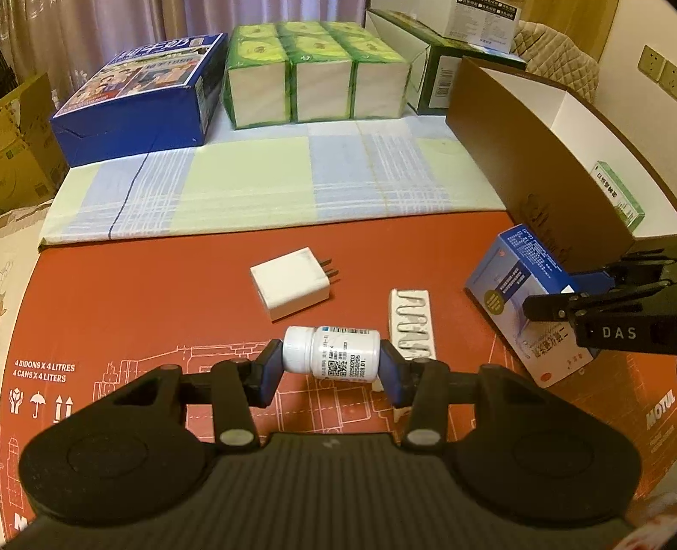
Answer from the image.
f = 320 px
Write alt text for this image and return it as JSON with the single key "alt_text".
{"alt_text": "Black robotic gripper holding a small white bottle above an orange-red surface with a white plug and assorted boxes"}
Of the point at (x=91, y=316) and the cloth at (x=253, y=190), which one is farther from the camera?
cloth at (x=253, y=190)
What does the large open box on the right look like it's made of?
Cardboard
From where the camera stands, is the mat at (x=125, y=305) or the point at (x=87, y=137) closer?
mat at (x=125, y=305)
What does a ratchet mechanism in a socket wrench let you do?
It lets you keep turning a fastener in one direction by swinging the handle back and forth without lifting the tool off.
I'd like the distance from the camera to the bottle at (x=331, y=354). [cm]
14.2
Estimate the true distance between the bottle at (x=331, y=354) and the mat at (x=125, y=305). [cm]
20.9
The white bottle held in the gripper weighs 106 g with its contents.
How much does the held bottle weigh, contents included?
The held bottle weighs 106 g with its contents.
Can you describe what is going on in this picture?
A black gripper holds a small white labelled bottle over an orange-red printed surface, with a white plug, several boxes and a checked cloth around it, while another black gripper reaches in from the right.
